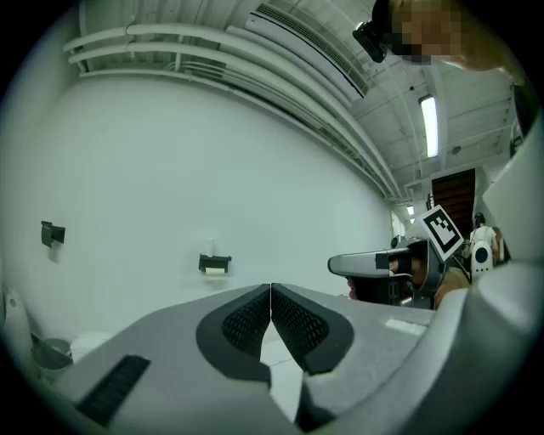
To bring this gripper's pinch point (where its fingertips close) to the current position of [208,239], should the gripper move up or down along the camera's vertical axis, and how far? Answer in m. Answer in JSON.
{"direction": "down", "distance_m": 0.088}

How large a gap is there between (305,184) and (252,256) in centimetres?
89.1

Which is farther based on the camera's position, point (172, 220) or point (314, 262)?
point (314, 262)

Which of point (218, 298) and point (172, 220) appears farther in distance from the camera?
point (172, 220)

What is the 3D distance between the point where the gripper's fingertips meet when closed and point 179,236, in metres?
0.796

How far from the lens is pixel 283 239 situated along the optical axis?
104.2 centimetres

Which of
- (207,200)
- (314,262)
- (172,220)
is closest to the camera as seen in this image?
(172,220)

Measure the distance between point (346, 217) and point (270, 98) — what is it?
71.04 inches

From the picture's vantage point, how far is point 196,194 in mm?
759

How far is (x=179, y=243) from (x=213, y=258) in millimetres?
234

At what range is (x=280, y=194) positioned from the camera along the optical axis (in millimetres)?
1106

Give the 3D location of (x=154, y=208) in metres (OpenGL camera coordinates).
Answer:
(-0.707, 0.050, -0.611)

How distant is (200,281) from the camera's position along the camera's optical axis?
68.2 cm

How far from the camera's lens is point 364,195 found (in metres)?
2.160

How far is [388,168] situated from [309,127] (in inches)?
70.13

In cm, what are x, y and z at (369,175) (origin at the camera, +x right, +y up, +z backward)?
(190.4, 81.4, -210.0)

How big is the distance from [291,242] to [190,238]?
2.497ft

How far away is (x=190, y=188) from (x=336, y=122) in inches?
67.00

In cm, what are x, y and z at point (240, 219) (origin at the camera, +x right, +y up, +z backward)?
(-22.5, -2.0, -88.5)

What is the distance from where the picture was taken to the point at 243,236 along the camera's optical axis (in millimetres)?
876

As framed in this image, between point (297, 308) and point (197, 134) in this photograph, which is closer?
point (297, 308)

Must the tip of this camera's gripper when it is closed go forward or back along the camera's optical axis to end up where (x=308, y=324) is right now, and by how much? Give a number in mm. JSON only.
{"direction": "back", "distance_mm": 50}

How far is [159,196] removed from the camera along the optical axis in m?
0.634

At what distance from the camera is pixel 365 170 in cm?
203.8

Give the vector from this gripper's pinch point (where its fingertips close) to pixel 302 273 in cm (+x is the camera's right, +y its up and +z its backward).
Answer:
(26.2, -45.4, -97.2)

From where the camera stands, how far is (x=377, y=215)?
8.149 ft

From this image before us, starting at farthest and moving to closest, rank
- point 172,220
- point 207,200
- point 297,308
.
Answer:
point 207,200
point 172,220
point 297,308
